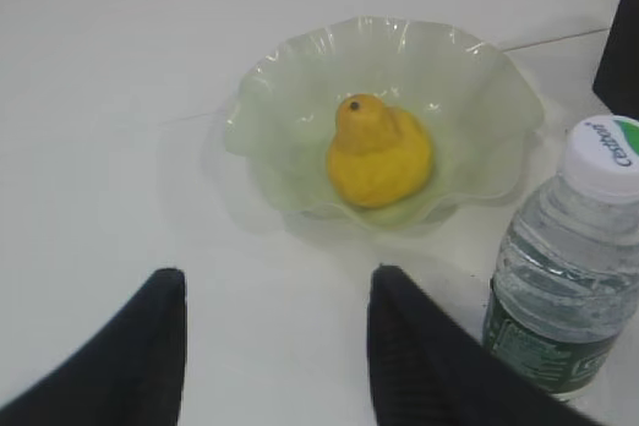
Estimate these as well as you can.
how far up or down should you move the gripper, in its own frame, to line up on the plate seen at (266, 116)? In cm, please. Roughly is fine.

7 centimetres down

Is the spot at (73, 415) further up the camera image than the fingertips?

No

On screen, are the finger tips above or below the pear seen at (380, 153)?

Below

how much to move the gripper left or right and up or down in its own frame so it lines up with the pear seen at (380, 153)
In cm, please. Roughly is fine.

7 centimetres right, 7 centimetres down

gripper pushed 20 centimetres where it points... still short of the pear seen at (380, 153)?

Yes

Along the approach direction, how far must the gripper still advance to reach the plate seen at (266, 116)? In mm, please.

355 millimetres

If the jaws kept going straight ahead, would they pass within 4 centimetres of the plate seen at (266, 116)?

No

